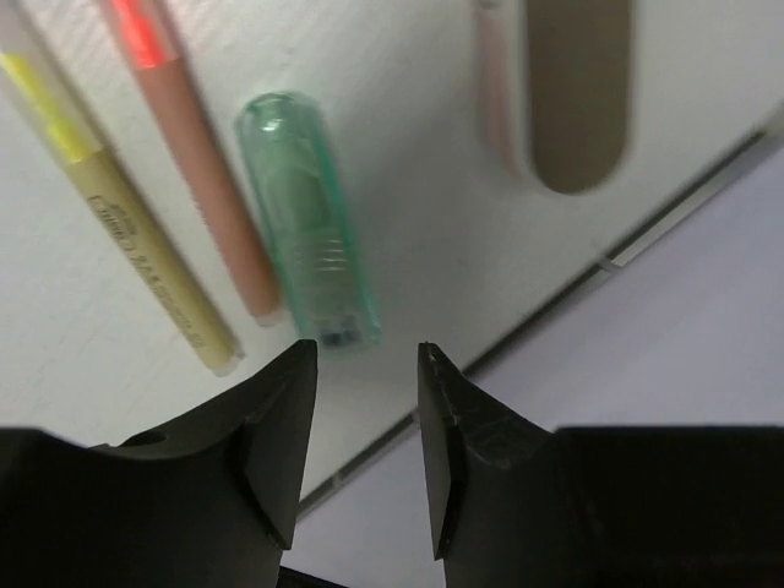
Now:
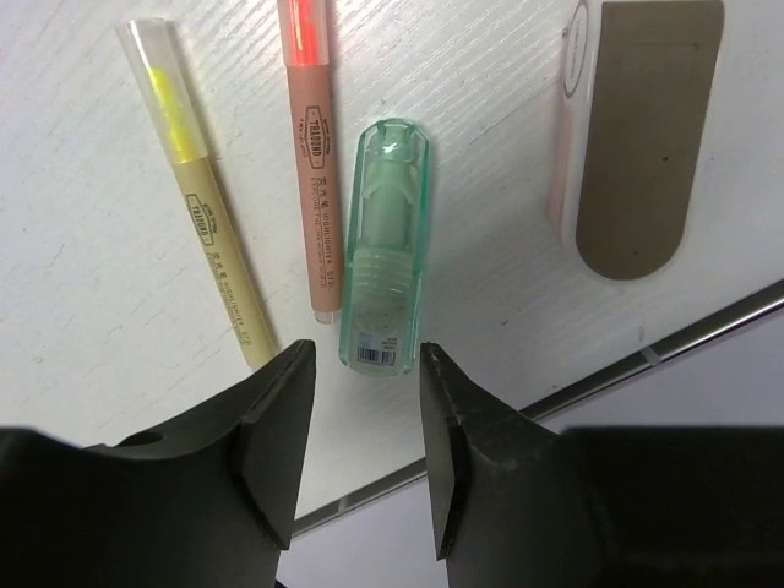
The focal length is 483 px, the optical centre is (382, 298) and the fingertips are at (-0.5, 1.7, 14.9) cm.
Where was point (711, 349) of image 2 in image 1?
[667, 243]
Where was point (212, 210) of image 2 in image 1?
[124, 210]
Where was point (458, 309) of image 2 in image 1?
[408, 263]
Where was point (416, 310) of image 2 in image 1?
[362, 280]
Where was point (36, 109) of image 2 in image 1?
out of view
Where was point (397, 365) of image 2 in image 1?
[364, 340]
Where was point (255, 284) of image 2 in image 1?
[194, 281]
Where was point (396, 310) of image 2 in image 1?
[342, 288]
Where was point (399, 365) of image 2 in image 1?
[366, 339]
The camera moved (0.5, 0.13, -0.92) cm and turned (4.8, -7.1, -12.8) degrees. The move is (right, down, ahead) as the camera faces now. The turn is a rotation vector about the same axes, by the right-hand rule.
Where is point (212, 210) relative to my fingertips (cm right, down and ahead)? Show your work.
Same point in image 1: (124, 210)
Lens distortion: small
Without the rotation = (124, 210) rotated by (-4.8, 7.1, 12.8) degrees = (219, 210)
Parallax in x = 219 - 212 = 7 px, too small to triangulate
Estimated depth: about 15.1 cm
Right of the camera = (x - centre x) * depth / focal length = (212 - 382) * 15.1 / 483 = -5.3 cm
Down from the camera = (y - centre y) * depth / focal length = (210 - 298) * 15.1 / 483 = -2.8 cm
Offset = (right, down, depth) - fingertips = (-5.3, -2.8, 15.1) - (-0.5, 1.7, 14.9) = (-4.8, -4.5, 0.2) cm
Between the fingers? no
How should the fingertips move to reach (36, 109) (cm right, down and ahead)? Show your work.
Same point in image 1: out of view, so can't triangulate
Estimated depth: about 15.1 cm
Right of the camera: about -11.0 cm
Down from the camera: about -6.0 cm
Offset = (right, down, depth) - fingertips = (-11.0, -6.0, 15.1) - (-0.5, 1.7, 14.9) = (-10.5, -7.7, 0.2) cm
Between the fingers? no
